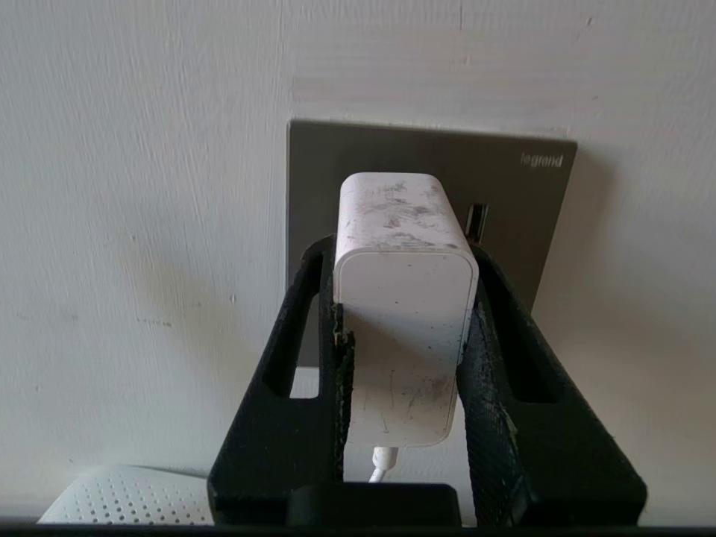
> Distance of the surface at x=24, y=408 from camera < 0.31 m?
yes
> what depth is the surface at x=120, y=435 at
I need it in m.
approximately 0.208 m
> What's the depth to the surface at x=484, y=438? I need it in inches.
approximately 3.4 in
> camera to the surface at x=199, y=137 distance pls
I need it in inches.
approximately 6.3 in
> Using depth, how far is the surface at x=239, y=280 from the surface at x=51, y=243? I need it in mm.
approximately 69 mm
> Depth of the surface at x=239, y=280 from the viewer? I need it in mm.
approximately 179 mm
